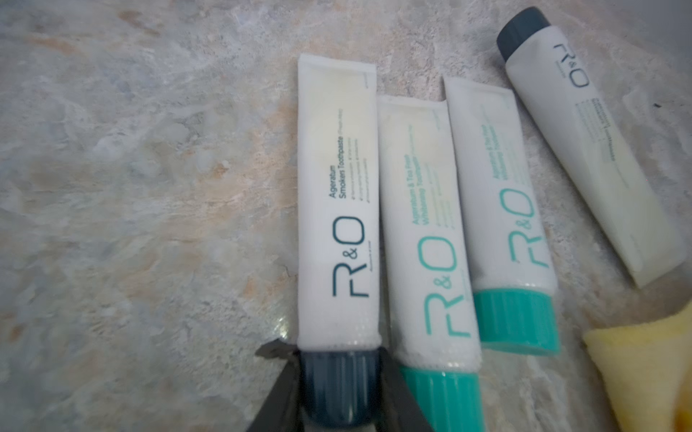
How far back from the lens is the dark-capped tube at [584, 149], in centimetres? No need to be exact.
15
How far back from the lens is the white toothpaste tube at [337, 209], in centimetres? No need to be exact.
10
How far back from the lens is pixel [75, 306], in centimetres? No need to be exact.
10
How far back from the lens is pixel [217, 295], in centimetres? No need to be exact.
10
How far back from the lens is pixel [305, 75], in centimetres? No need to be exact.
13
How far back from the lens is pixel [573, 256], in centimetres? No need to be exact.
13
